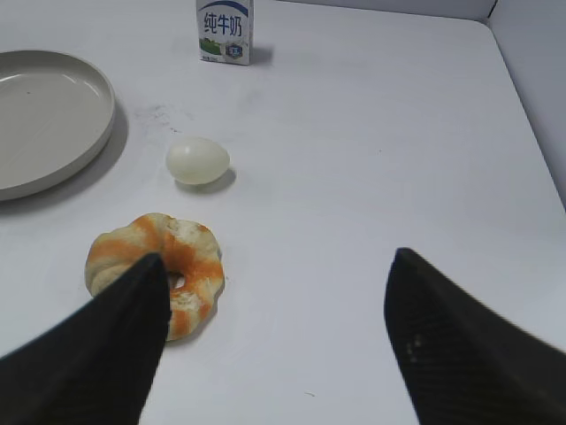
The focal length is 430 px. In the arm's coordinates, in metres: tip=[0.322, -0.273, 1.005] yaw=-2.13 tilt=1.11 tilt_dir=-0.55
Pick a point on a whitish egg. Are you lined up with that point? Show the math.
Whitish egg: pixel (199, 160)
Going straight down, the gripper lands: below the picture
Error right in the picture: about -0.072 m
Error up in the picture: about 0.218 m
Picture right, in the arm's axes = (cos(yaw), sin(yaw)) = (cos(-2.13), sin(-2.13)) = (-0.531, -0.848)
Picture up, in the arm's axes = (-sin(yaw), cos(yaw)) = (0.848, -0.531)
Move = error right * picture right + error up * picture up = -0.072 * (-0.531, -0.848) + 0.218 * (0.848, -0.531) = (0.223, -0.055) m
New position = tip + move = (0.322, -0.273) + (0.223, -0.055) = (0.545, -0.328) m
Distance to move = sqrt(0.223^2 + (-0.055)^2) = 0.230 m
Lined up (within 0.02 m)? 0.230 >= 0.02, so no
